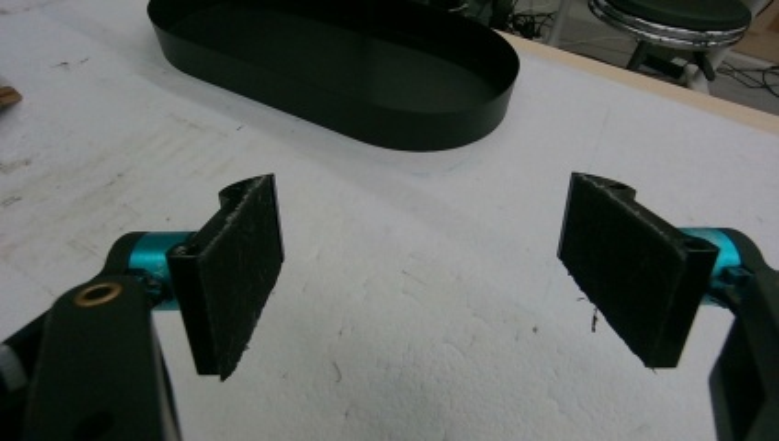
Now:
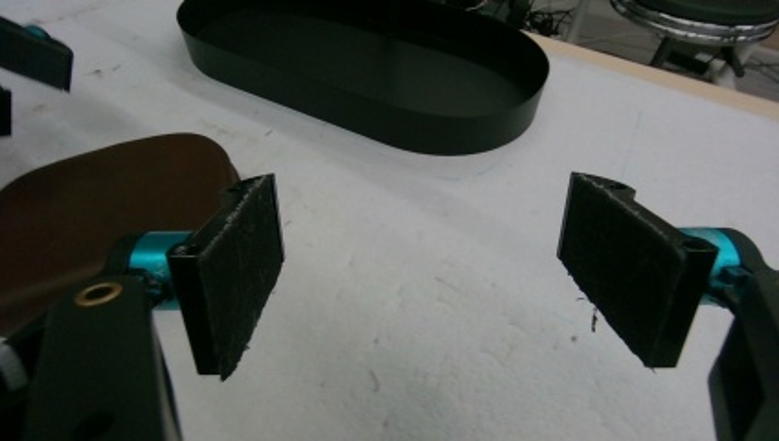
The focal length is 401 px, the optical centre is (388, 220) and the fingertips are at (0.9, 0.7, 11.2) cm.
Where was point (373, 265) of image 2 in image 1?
[340, 258]
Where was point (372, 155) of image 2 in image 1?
[343, 150]
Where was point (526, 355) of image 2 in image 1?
[488, 345]
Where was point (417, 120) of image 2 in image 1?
[388, 116]
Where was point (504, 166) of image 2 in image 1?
[473, 162]
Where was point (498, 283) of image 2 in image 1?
[464, 276]
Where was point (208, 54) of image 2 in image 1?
[180, 48]
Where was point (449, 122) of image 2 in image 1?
[419, 118]
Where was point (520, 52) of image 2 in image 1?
[493, 51]
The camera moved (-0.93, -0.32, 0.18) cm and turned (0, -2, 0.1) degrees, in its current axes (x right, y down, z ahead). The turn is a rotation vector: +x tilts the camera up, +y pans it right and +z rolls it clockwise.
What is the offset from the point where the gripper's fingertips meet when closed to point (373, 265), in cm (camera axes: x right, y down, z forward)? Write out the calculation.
Same point in image 1: (340, 258)
Lens distortion: small
With the camera's turn undone = (340, 258) rotated by (0, 2, -0.1) degrees = (354, 258)
Shift in x = 354 - 373 = -19 px
Pixels from centre = 354 - 388 = -34 px
Depth = (focal length * move right - pixels from centre * move ahead) / shift = (401 * (-0.93) - (-34) * 0.18) / (-19) = (-372.93 - (-6.12)) / (-19) = -366.81 / (-19) = 19.3 cm
Right of the camera = (x - centre x) * depth / focal length = (373 - 388) * 19.3 / 401 = -0.7 cm
Down from the camera = (y - centre y) * depth / focal length = (265 - 220) * 19.3 / 401 = 2.2 cm
Offset = (right, down, depth) - fingertips = (-0.7, 2.2, 19.3) - (0.9, 0.7, 11.2) = (-1.6, 1.5, 8.1) cm
If I closed now, would that point be between the fingertips? no
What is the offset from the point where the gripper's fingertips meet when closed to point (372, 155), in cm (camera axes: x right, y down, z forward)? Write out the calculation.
Same point in image 1: (343, 150)
Lens distortion: small
With the camera's turn undone = (343, 150) rotated by (0, 2, -0.1) degrees = (357, 150)
Shift in x = 357 - 372 = -15 px
Pixels from centre = 357 - 388 = -31 px
Depth = (focal length * move right - pixels from centre * move ahead) / shift = (401 * (-0.93) - (-31) * 0.18) / (-15) = (-372.93 - (-5.58)) / (-15) = -367.35 / (-15) = 24.5 cm
Right of the camera = (x - centre x) * depth / focal length = (372 - 388) * 24.5 / 401 = -1.0 cm
Down from the camera = (y - centre y) * depth / focal length = (155 - 220) * 24.5 / 401 = -4.0 cm
Offset = (right, down, depth) - fingertips = (-1.0, -4.0, 24.5) - (0.9, 0.7, 11.2) = (-1.9, -4.7, 13.3) cm
If I closed now, would that point be between the fingertips? no
